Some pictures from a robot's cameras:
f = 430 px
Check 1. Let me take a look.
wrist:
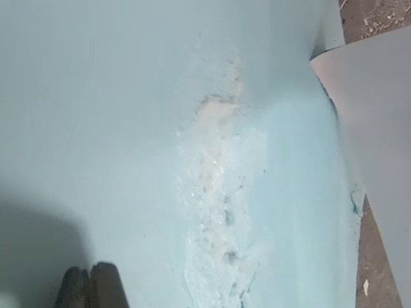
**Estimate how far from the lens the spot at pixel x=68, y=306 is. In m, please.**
around 0.085 m

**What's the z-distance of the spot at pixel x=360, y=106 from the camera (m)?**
around 0.162 m

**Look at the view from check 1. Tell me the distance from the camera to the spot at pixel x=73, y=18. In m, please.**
around 0.090 m

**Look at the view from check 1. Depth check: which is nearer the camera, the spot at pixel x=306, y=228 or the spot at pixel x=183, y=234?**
the spot at pixel x=183, y=234

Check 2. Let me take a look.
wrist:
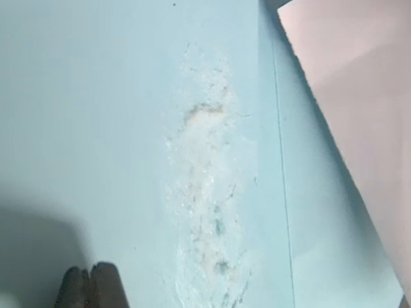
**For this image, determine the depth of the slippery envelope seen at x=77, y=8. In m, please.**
around 0.091 m

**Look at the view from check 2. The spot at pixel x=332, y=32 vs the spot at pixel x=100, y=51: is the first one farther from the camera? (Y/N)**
Y

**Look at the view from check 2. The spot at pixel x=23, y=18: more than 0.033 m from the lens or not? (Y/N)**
Y

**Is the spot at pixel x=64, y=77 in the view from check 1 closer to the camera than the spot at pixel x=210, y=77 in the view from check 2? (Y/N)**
Y

